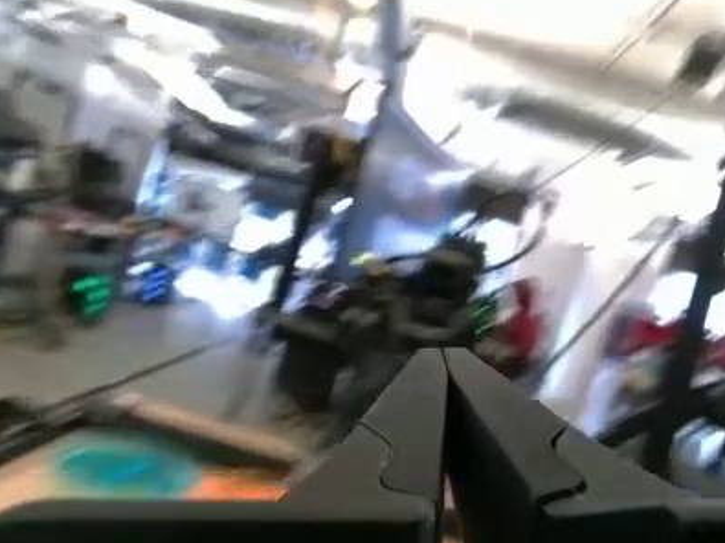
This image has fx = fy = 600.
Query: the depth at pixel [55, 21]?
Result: 4.99 meters
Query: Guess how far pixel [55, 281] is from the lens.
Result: 5.13 meters
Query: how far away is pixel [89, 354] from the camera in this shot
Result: 4.60 meters
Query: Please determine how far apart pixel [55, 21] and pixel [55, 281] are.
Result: 2.16 meters
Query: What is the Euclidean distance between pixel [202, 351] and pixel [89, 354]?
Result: 1.13 meters
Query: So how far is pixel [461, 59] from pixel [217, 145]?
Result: 2.41 meters
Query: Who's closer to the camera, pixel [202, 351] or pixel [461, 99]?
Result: Pixel [461, 99]
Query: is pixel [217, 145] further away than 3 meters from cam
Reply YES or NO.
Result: YES
